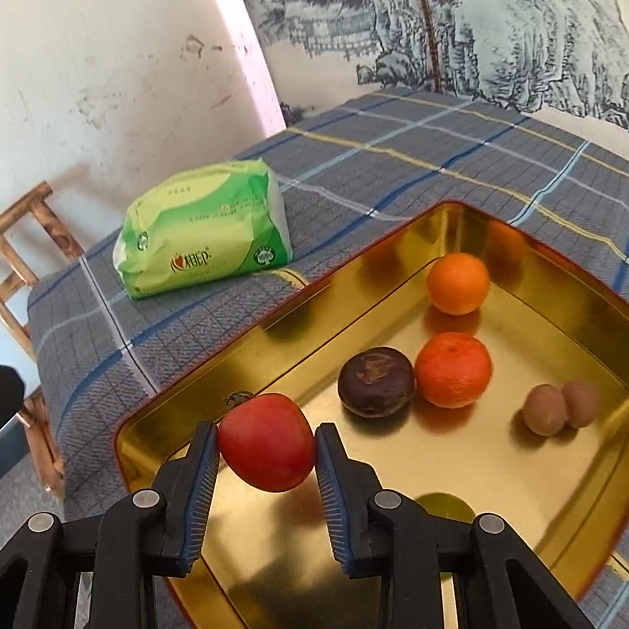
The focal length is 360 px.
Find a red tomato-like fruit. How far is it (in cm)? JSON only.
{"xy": [264, 436], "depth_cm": 10.9}
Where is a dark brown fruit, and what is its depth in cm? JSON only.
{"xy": [377, 378], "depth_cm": 15.9}
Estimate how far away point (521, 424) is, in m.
0.145
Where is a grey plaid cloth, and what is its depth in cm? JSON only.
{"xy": [373, 162], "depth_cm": 33.2}
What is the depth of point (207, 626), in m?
0.094
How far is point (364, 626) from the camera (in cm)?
11.3
